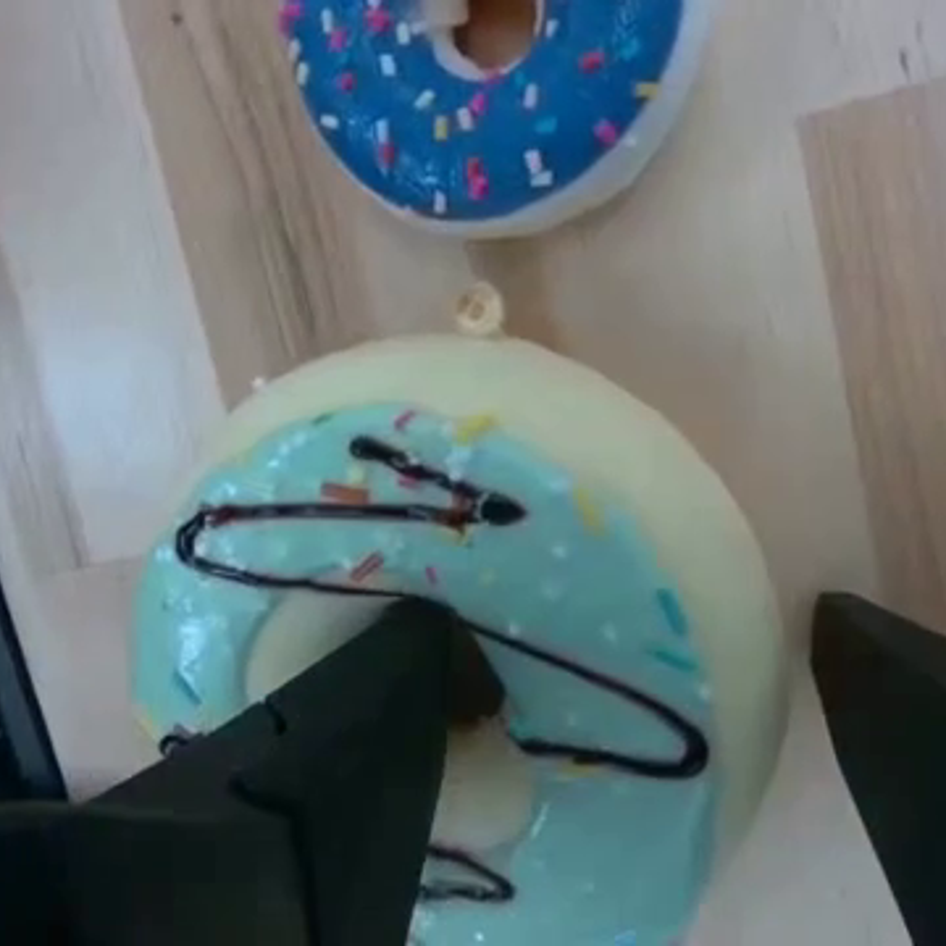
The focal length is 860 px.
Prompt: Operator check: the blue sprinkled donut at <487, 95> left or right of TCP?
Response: left

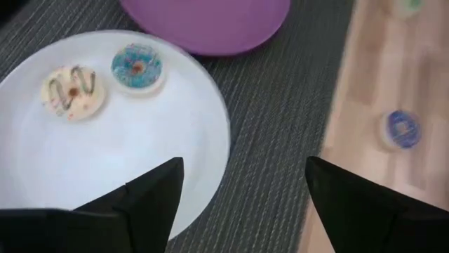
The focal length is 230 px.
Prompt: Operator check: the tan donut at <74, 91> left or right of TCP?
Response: left

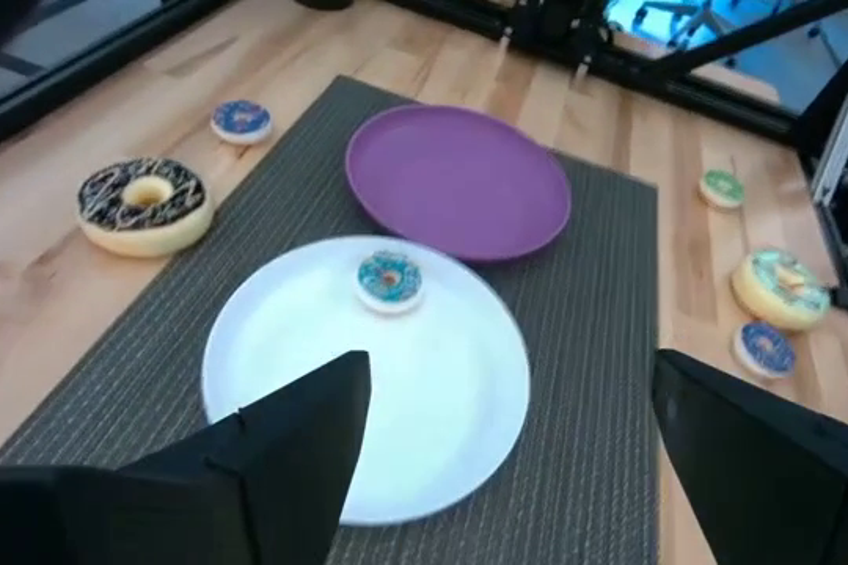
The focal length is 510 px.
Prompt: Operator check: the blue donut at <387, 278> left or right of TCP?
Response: left

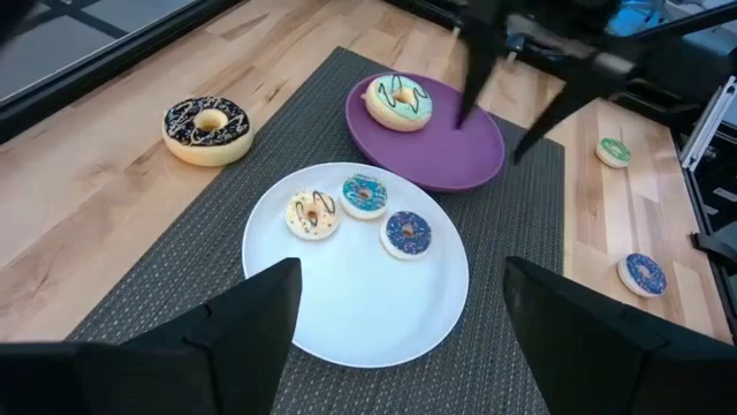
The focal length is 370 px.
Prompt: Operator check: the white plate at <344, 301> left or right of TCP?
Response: left

